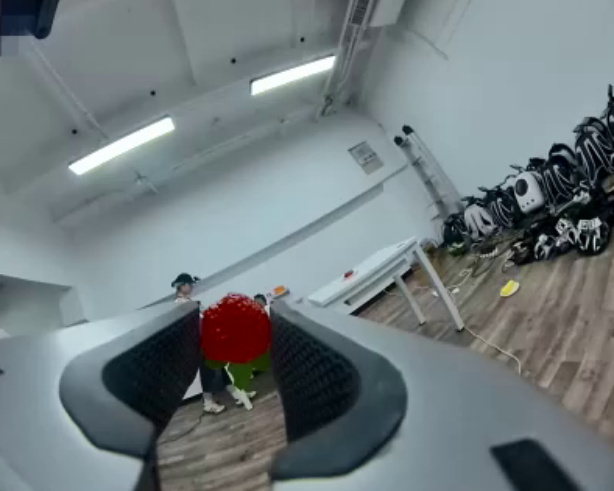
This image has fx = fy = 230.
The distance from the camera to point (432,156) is 3.72 m.
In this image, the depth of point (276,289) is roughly 3.30 m.
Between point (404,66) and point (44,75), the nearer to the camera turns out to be point (44,75).
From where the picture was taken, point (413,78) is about 3.08 m away.
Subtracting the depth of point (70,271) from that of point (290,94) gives 0.99 m.
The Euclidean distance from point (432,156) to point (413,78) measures 1.28 m.
